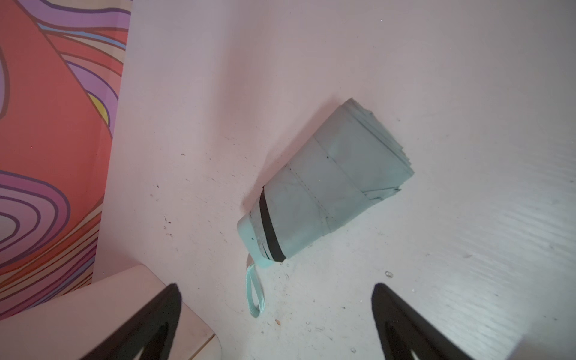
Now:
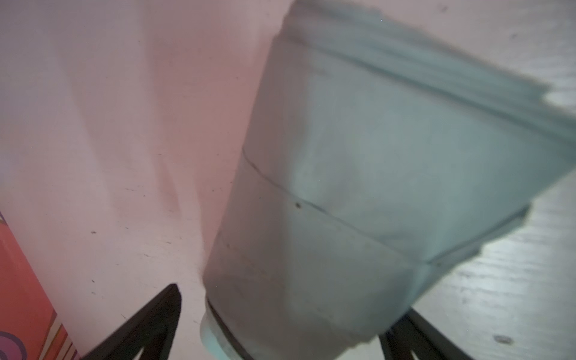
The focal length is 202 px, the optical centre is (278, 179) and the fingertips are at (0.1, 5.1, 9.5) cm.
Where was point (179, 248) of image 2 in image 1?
[238, 181]
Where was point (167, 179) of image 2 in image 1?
[253, 140]
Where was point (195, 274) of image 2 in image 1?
[239, 200]
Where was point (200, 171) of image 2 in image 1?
[275, 143]
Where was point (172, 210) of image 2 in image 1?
[247, 157]
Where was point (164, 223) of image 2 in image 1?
[237, 163]
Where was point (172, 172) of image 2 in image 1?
[258, 138]
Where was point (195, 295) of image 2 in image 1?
[233, 214]
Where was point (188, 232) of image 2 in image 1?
[250, 173]
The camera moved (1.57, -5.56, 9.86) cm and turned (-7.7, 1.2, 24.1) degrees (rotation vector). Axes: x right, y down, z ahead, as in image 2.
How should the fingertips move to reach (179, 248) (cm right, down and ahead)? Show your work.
Match in image 1: (238, 181)
Lens distortion: small
Without the rotation = (238, 181) rotated by (7.7, -1.2, -24.1) degrees = (232, 172)
Shift in y = 172 − 248 = -76 px
Pixels from centre = 172 − 179 = -7 px
Depth = (focal length × move down − pixels from centre × move ahead) / shift = (202 × (-5.56) − (-7) × 9.86) / (-76) = (-1123.12 − (-69.02)) / (-76) = -1054.1 / (-76) = 13.9 cm
Right of the camera ≈ -6.7 cm
Down from the camera ≈ 4.4 cm
From the fingertips = (right, down, depth) − fingertips = (-6.7, 4.4, 13.9) − (0.1, 5.1, 9.5) = (-6.8, -0.7, 4.4) cm
If I closed now, would that point be between the fingertips? no
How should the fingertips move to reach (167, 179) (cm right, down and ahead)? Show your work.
Match in image 1: (253, 140)
Lens distortion: small
Without the rotation = (253, 140) rotated by (7.7, -1.2, -24.1) degrees = (228, 127)
Shift in x = 228 − 167 = 61 px
Pixels from centre = 228 − 278 = -50 px
Depth = (focal length × move right − pixels from centre × move ahead) / shift = (202 × 1.57 − (-50) × 9.86) / 61 = (317.14 − (-493)) / 61 = 810.14 / 61 = 13.3 cm
Right of the camera = (x − centre x) × depth / focal length = (167 − 278) × 13.3 / 202 = -7.3 cm
Down from the camera = (y − centre y) × depth / focal length = (179 − 179) × 13.3 / 202 = 0.0 cm
From the fingertips = (right, down, depth) − fingertips = (-7.3, 0.0, 13.3) − (0.1, 5.1, 9.5) = (-7.4, -5.1, 3.8) cm
If I closed now, would that point be between the fingertips? no
